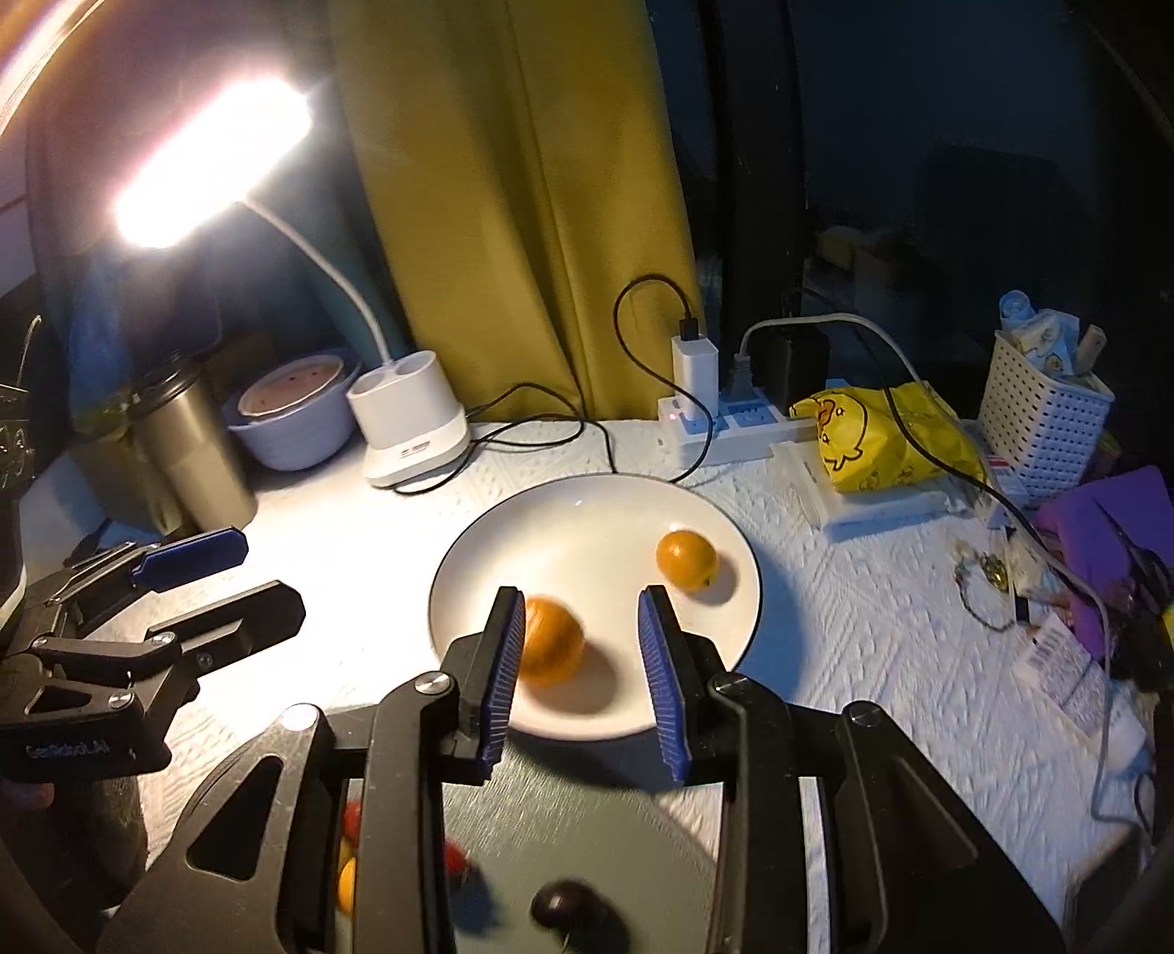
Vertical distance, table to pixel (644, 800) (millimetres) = 0
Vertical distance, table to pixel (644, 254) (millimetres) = 151
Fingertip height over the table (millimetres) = 103
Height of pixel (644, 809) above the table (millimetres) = 0
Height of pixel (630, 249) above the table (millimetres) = 155
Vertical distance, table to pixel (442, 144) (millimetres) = 258
